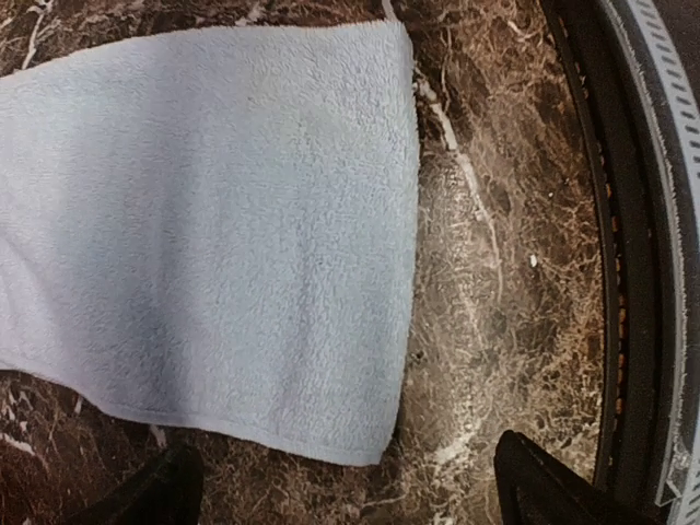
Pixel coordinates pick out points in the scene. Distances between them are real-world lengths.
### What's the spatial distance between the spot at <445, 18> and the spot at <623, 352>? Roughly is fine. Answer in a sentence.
They're about 20 centimeters apart.

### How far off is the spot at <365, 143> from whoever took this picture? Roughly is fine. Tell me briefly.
14 centimeters, roughly.

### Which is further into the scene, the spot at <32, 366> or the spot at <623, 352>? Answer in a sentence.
The spot at <623, 352> is deeper.

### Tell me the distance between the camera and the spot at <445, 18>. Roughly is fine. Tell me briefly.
Looks like 16 centimeters.

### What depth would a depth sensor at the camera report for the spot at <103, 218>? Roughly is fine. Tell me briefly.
Maybe 13 centimeters.

